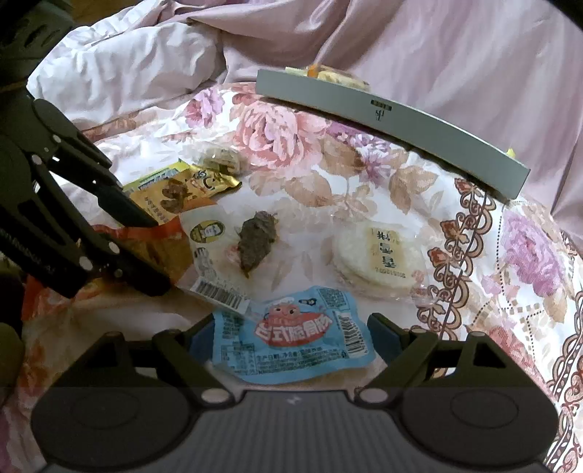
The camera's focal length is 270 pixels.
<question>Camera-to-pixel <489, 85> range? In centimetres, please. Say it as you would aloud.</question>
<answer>Thirty-four centimetres.</answer>
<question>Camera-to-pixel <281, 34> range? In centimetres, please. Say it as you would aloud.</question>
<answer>Forty centimetres.</answer>
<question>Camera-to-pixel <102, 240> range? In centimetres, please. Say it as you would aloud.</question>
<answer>Ten centimetres.</answer>
